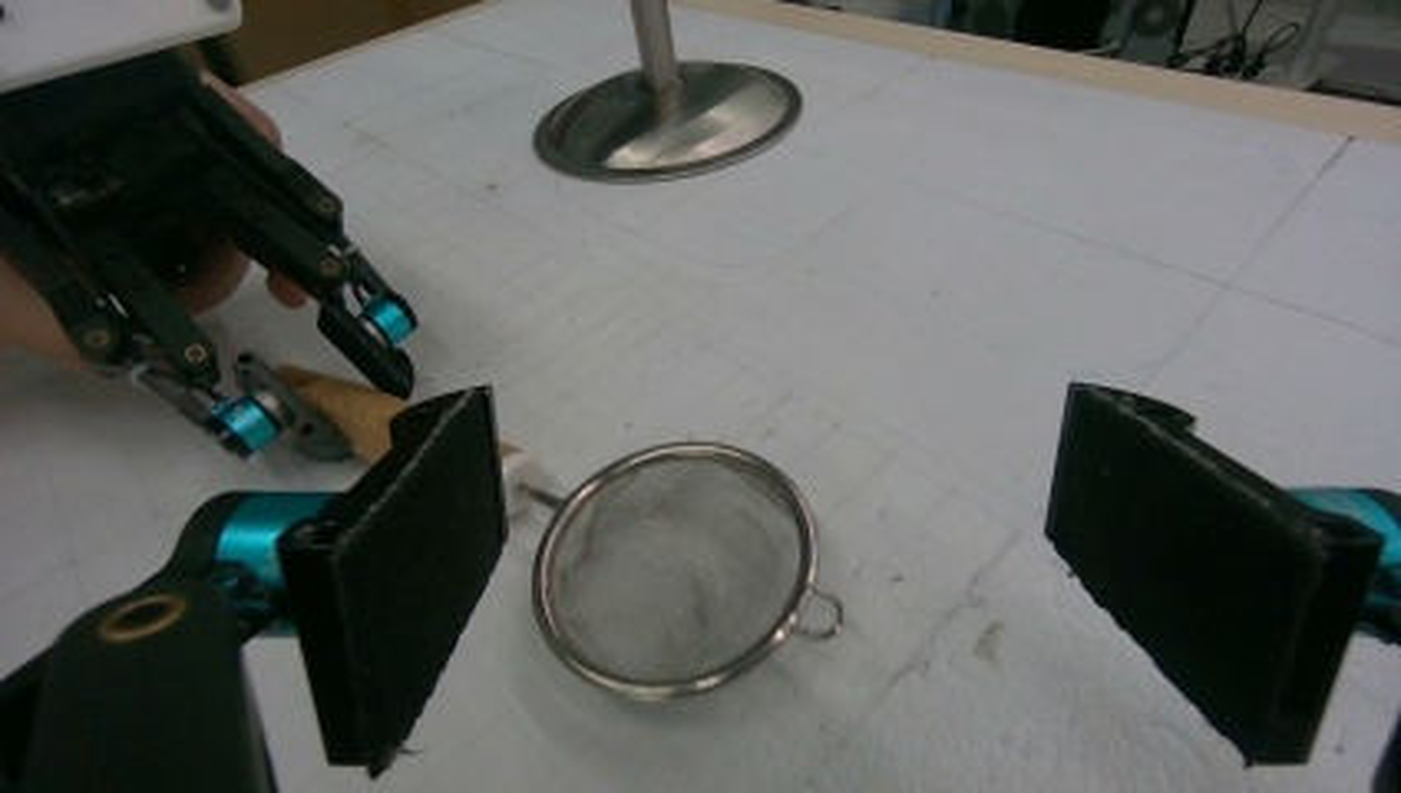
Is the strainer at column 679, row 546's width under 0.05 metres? no
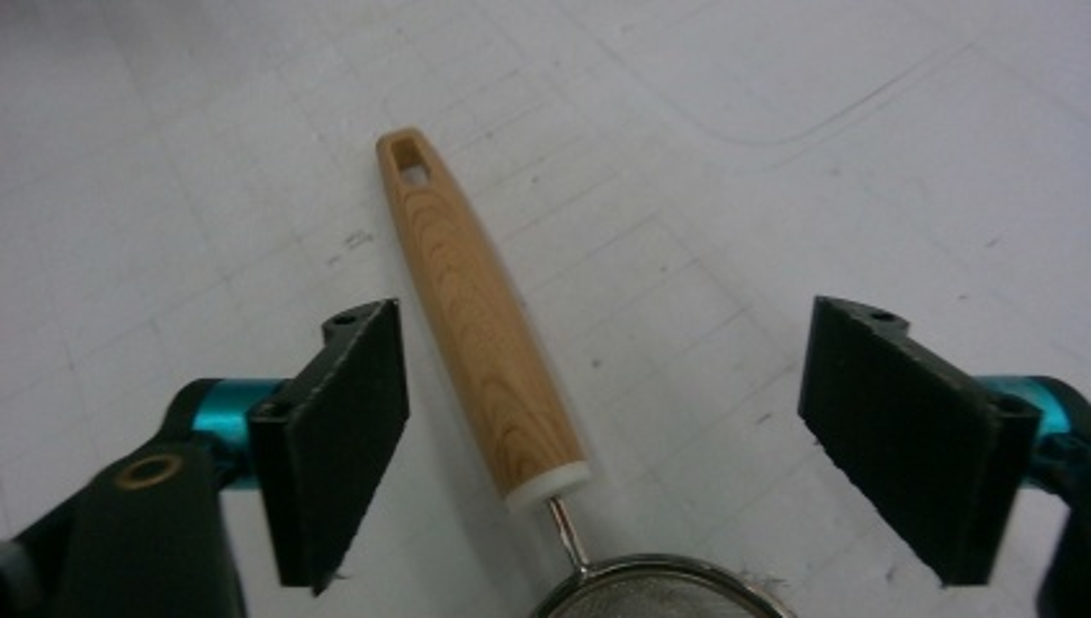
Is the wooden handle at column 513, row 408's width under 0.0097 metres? no
